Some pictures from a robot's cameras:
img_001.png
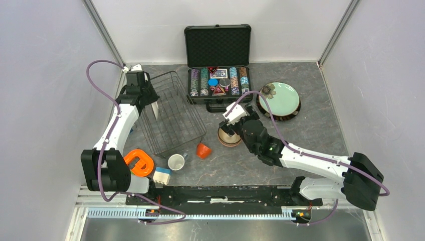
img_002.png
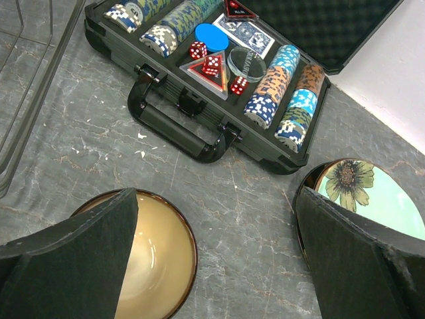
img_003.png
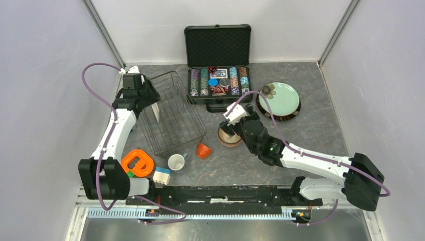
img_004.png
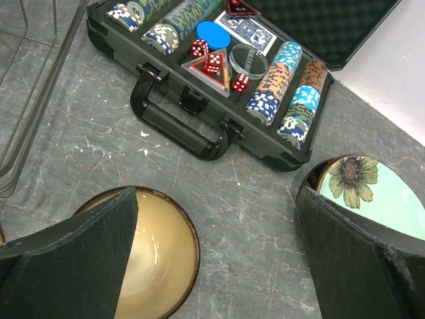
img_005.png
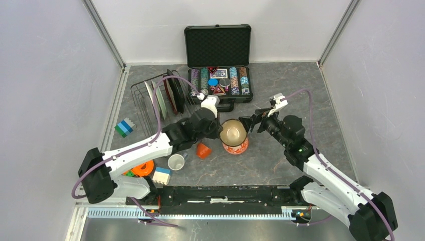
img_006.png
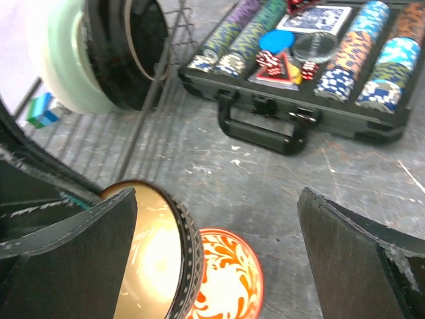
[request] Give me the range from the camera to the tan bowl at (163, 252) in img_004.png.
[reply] 271 mm.
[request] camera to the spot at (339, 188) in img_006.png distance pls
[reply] 339 mm.
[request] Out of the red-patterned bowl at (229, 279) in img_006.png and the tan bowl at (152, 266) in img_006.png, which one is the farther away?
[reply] The red-patterned bowl.
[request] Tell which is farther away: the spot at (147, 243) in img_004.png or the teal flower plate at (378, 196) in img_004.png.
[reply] The teal flower plate at (378, 196) in img_004.png.
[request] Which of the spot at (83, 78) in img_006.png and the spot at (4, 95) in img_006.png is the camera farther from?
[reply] The spot at (4, 95) in img_006.png.
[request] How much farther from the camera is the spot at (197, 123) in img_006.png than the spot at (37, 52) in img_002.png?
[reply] 114 mm.
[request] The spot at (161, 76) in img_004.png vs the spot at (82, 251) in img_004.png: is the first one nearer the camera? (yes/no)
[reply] No.
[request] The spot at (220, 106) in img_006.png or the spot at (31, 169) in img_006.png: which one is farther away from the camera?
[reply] The spot at (220, 106) in img_006.png.
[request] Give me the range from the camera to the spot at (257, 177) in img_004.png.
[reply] 400 mm.
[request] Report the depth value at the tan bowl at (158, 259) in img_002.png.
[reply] 267 mm.
